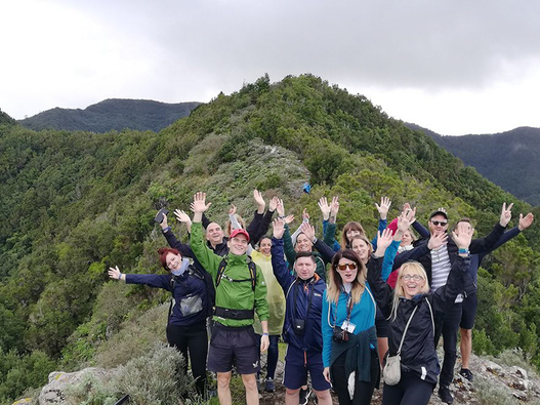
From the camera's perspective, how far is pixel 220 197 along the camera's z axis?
1608 centimetres

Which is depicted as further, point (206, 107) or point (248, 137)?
point (206, 107)

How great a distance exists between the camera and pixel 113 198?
34.2 metres

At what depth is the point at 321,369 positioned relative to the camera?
3892 millimetres

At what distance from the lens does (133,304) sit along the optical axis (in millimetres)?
13318

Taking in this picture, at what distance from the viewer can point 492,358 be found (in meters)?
7.38

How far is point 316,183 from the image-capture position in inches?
641

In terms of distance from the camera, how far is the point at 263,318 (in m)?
4.01

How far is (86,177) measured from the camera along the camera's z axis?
190ft

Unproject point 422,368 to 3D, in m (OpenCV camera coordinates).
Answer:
(1.22, 1.34, 3.28)

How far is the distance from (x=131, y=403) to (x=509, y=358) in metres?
6.55

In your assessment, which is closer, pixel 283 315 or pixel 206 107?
pixel 283 315

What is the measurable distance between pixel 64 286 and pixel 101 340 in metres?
8.36

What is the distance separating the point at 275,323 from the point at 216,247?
4.01 ft

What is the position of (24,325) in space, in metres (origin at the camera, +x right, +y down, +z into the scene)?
(-16.66, 8.33, 24.60)

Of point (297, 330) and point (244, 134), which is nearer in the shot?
point (297, 330)

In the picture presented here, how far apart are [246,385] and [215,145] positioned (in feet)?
71.5

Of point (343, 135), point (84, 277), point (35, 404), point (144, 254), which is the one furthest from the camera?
point (343, 135)

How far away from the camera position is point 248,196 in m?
15.0

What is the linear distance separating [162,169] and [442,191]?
18.5 meters

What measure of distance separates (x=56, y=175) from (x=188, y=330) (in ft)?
239

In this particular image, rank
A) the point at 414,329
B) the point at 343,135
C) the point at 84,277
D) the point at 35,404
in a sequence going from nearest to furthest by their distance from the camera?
the point at 414,329, the point at 35,404, the point at 84,277, the point at 343,135

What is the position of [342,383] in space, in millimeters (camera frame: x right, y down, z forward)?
(645, 1636, 3572)
